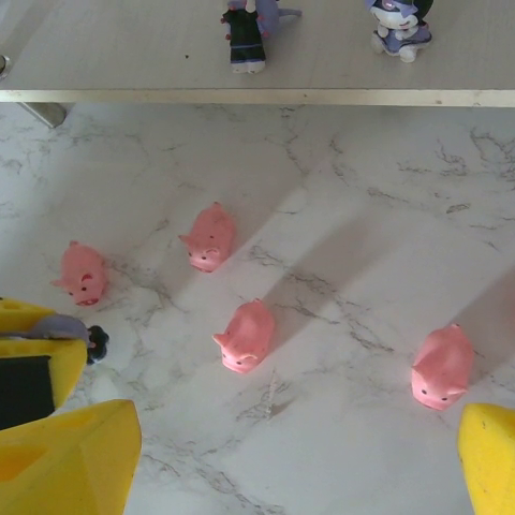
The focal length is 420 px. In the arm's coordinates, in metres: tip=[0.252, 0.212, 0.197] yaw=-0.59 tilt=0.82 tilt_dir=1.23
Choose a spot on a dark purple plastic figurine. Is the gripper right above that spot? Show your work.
Dark purple plastic figurine: pixel (401, 32)
Where the gripper would land: (373, 420)
Offset right in the image ~ 0.035 m
Offset up in the image ~ 0.208 m
Image right, in the arm's axes = (cos(yaw), sin(yaw)) = (cos(-0.59), sin(-0.59)) = (0.831, -0.556)
Image up, in the arm's axes = (-sin(yaw), cos(yaw)) = (0.556, 0.831)
Move = offset right * image right + offset up * image up = 0.035 * (0.831, -0.556) + 0.208 * (0.556, 0.831) = (0.145, 0.153) m
Goal = tip + move = (0.252, 0.212) + (0.145, 0.153) = (0.397, 0.365) m
Distance to move = sqrt(0.145**2 + 0.153**2) = 0.211 m
Lined up (within 0.02 m)? 0.211 >= 0.02, so no
